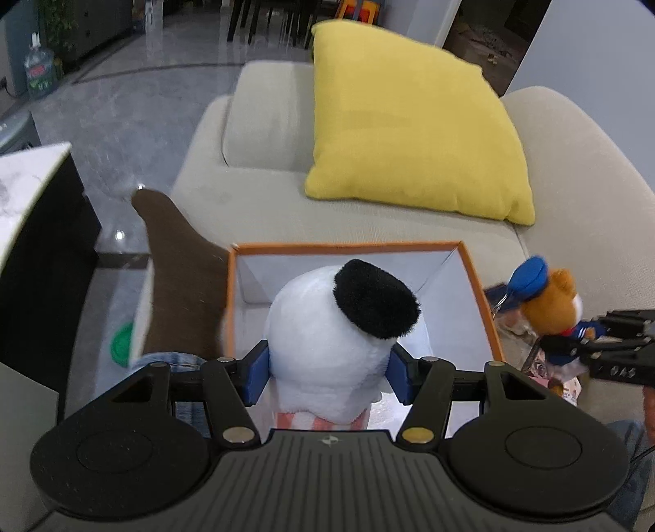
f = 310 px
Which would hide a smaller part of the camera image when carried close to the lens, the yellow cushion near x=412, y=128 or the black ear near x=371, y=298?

the black ear

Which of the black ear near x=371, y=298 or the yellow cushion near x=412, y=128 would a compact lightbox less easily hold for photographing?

the yellow cushion

